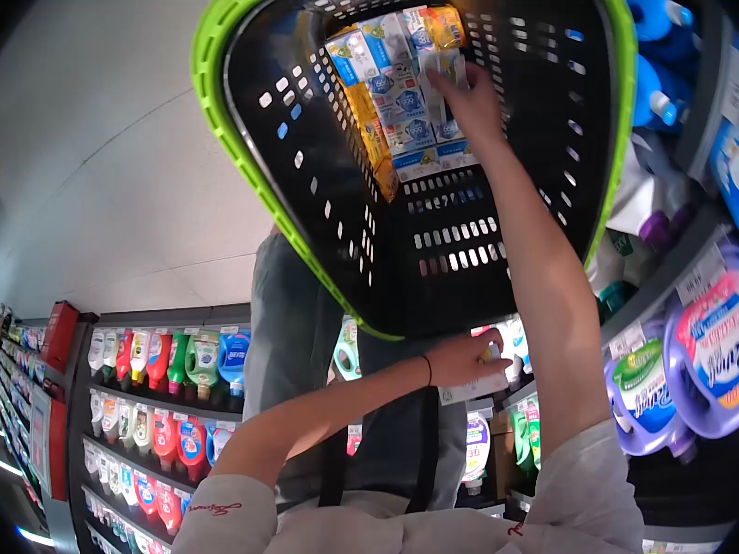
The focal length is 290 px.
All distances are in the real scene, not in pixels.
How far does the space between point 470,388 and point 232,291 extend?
3.274 ft

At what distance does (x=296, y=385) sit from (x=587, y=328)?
34.1cm

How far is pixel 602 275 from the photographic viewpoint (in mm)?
431

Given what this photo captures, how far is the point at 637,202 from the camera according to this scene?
28.3 cm

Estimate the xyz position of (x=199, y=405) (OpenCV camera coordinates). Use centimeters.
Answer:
(-87.0, 65.7, 115.4)

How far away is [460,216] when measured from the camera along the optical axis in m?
0.521

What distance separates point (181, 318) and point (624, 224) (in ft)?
5.718

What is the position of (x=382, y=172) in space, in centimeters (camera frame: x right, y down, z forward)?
(2.5, -21.2, 55.2)

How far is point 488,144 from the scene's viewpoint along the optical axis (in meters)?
0.272

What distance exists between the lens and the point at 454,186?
1.896ft

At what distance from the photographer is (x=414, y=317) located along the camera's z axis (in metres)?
0.485

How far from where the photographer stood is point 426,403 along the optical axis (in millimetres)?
394

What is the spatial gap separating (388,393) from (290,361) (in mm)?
131

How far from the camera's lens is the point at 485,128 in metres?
0.267

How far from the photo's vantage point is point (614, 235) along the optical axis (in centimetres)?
49.0

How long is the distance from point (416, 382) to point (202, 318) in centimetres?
128.1

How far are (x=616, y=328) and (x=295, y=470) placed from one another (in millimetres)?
578

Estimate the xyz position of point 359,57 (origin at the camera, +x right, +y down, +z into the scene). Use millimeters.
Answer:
(-19, -369, 374)
